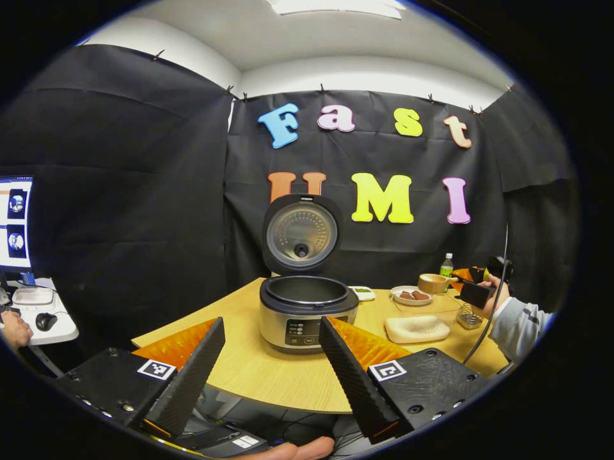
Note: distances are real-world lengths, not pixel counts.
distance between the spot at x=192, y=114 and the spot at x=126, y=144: 46.0 cm
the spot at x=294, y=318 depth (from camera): 34.8 cm
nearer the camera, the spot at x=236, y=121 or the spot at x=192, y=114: the spot at x=192, y=114
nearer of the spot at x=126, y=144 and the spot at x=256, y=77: the spot at x=126, y=144
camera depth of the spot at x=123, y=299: 56.0 cm
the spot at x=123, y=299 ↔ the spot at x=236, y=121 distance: 137.4 cm
